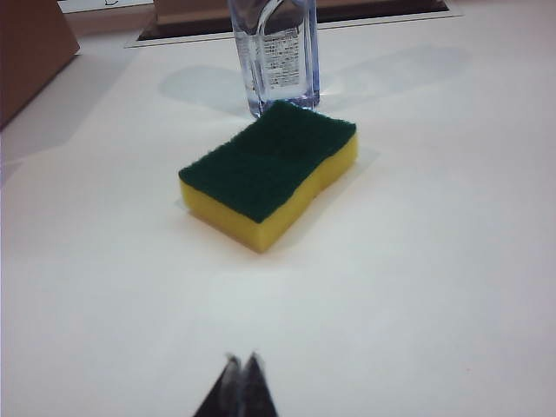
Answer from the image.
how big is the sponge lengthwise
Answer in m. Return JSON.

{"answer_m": 0.11}

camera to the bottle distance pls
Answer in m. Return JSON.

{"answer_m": 0.29}

